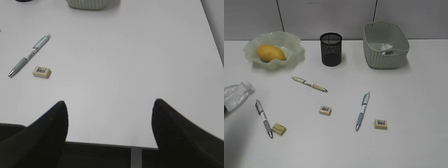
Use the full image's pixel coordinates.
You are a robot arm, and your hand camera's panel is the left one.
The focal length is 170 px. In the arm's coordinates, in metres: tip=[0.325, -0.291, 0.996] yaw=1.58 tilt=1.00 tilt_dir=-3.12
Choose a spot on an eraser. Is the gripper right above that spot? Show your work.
Eraser: pixel (41, 71)
Spot straight below the gripper: (111, 159)
Error right in the picture ~ -0.150 m
Error up in the picture ~ 0.177 m
Picture right, in the arm's axes = (cos(yaw), sin(yaw)) = (cos(1.58), sin(1.58)) = (-0.009, 1.000)
Picture up, in the arm's axes = (-sin(yaw), cos(yaw)) = (-1.000, -0.009)
Move = error right * picture right + error up * picture up = -0.150 * (-0.009, 1.000) + 0.177 * (-1.000, -0.009) = (-0.176, -0.152) m
Target = tip + move = (0.325, -0.291) + (-0.176, -0.152) = (0.149, -0.443) m
Distance to move = sqrt((-0.176)**2 + (-0.152)**2) = 0.233 m
Lined up (within 0.02 m)? 0.233 >= 0.02, so no
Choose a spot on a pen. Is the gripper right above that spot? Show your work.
Pen: pixel (30, 55)
Spot straight below the gripper: (111, 159)
Error right in the picture ~ -0.189 m
Error up in the picture ~ 0.227 m
Picture right, in the arm's axes = (cos(yaw), sin(yaw)) = (cos(1.58), sin(1.58)) = (-0.009, 1.000)
Picture up, in the arm's axes = (-sin(yaw), cos(yaw)) = (-1.000, -0.009)
Move = error right * picture right + error up * picture up = -0.189 * (-0.009, 1.000) + 0.227 * (-1.000, -0.009) = (-0.225, -0.191) m
Target = tip + move = (0.325, -0.291) + (-0.225, -0.191) = (0.100, -0.482) m
Distance to move = sqrt((-0.225)**2 + (-0.191)**2) = 0.295 m
Lined up (within 0.02 m)? 0.295 >= 0.02, so no
